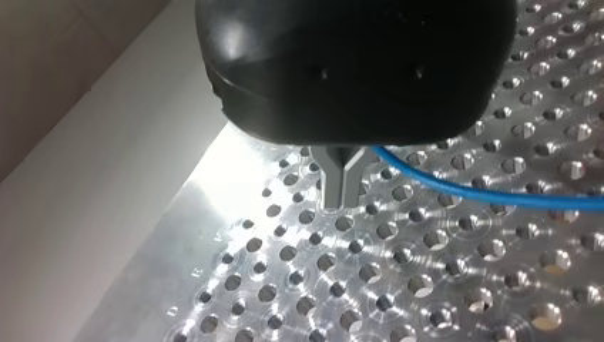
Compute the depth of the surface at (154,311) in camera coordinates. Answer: Looks like 202 mm.
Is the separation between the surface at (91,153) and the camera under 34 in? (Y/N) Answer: N
